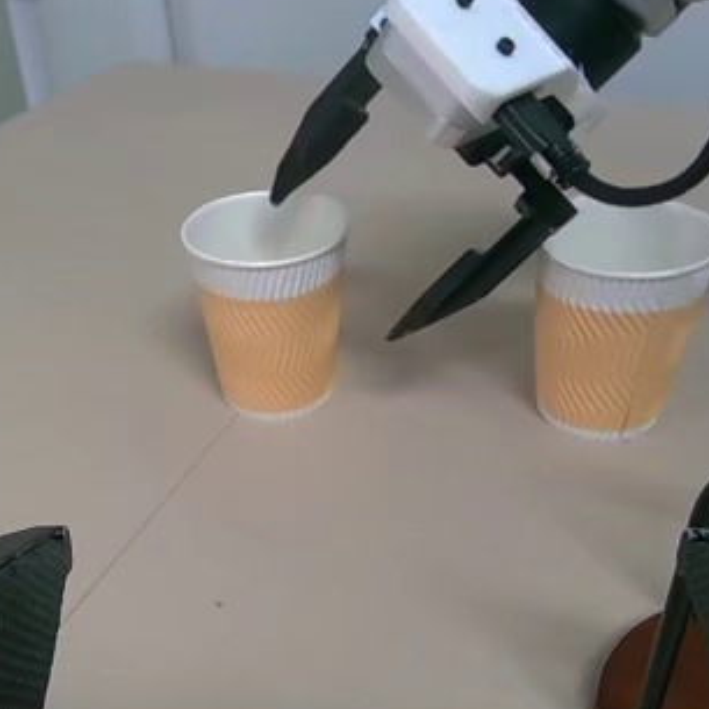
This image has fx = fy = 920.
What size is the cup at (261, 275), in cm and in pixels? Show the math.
Physical size ≈ 9.3 cm
Edge pixels: (251, 414), (267, 200)
Size in pixels = √((267 - 251)² + (414 - 200)²) = 215 px
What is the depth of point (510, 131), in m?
0.283
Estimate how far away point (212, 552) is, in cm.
36.0
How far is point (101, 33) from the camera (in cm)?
91.2
